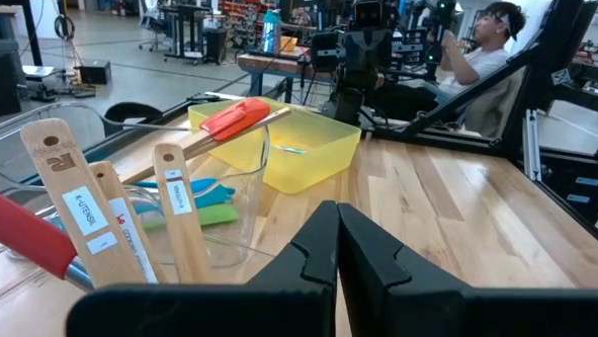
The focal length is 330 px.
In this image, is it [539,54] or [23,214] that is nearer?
[23,214]

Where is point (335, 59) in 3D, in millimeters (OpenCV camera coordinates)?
(65, -193, 576)

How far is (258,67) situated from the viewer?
2.12m

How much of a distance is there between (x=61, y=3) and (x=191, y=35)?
1.41 metres

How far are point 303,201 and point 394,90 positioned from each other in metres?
1.63

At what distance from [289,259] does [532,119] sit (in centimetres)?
81.2

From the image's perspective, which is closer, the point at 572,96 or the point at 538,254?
the point at 538,254

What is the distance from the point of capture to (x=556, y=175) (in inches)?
29.80

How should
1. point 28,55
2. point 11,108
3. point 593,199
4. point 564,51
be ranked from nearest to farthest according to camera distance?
point 564,51
point 593,199
point 11,108
point 28,55

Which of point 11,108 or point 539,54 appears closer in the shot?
point 539,54

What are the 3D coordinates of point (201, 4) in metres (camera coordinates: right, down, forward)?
(-1.248, -2.109, 4.197)

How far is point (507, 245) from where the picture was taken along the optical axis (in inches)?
16.68

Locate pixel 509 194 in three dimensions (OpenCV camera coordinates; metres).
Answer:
(0.373, 0.047, 0.568)

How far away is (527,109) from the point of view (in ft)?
2.28

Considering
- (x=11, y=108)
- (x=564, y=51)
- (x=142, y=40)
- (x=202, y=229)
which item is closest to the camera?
(x=202, y=229)

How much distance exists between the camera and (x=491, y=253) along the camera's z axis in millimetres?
404

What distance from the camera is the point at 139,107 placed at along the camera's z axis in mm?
672

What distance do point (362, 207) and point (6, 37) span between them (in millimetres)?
3785

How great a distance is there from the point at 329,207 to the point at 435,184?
0.53 metres

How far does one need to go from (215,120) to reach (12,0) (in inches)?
160.07

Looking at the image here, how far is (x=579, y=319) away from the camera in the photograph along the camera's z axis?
0.111 ft

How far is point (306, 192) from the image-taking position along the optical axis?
1.652 feet

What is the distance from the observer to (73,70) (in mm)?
3475
